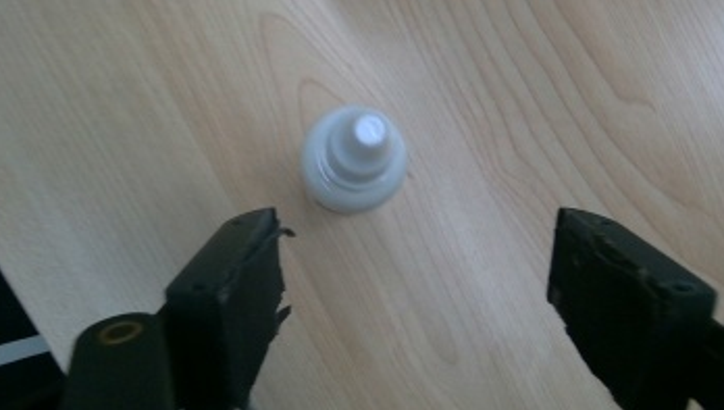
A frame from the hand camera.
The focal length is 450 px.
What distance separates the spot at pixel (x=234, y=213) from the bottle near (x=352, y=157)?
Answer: 85 millimeters
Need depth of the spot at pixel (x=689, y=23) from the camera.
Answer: 198 millimeters
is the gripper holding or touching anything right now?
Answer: No, the jaws are open and not holding anything.
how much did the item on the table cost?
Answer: Can't tell from the photo.
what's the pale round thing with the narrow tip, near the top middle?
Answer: Looks like a small dropper-style bottle.
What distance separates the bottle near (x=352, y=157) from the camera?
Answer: 102 millimeters
